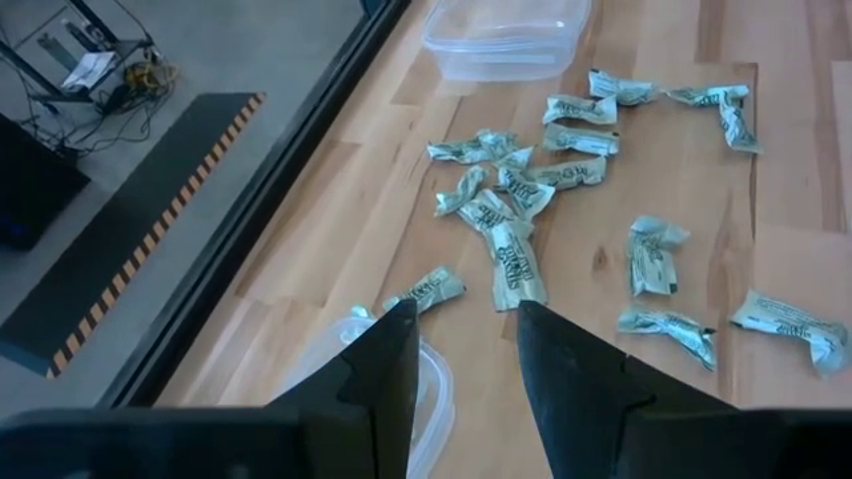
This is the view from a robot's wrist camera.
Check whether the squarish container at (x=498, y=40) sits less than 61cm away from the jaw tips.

yes

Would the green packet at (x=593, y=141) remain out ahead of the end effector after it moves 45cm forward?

no

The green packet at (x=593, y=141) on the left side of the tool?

no

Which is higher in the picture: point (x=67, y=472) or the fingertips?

the fingertips

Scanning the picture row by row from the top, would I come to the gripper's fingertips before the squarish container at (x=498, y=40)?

no

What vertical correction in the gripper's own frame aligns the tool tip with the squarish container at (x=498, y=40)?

9.3cm up

